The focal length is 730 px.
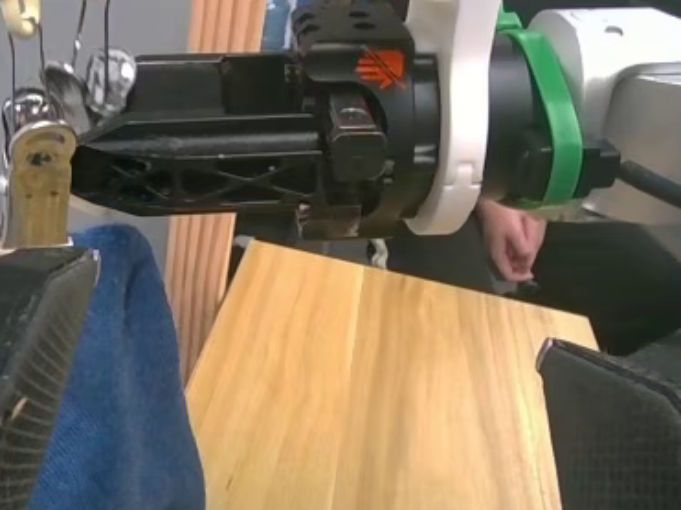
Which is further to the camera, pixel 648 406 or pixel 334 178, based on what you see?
pixel 334 178

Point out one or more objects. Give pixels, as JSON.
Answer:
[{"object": "hanging blue sock", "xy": [122, 448]}]

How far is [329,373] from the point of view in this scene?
477mm

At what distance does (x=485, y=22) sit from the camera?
0.182m

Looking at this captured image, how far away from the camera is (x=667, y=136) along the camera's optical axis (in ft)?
0.685

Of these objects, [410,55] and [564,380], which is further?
[410,55]

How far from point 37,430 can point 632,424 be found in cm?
6.7

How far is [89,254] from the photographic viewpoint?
94 millimetres

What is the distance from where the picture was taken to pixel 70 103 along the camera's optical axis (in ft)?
0.549

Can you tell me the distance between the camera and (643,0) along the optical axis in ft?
0.484

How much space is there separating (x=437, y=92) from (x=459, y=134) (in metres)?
0.012

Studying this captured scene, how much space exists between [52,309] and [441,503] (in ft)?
1.219

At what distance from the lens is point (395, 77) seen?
0.186 metres

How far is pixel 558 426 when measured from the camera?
104 mm

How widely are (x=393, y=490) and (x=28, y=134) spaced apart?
319mm

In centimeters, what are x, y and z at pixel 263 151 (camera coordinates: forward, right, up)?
(17.7, -1.9, 2.5)

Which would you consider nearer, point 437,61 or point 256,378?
point 437,61

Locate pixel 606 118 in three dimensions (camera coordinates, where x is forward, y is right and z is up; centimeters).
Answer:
(21.4, 7.5, 3.9)
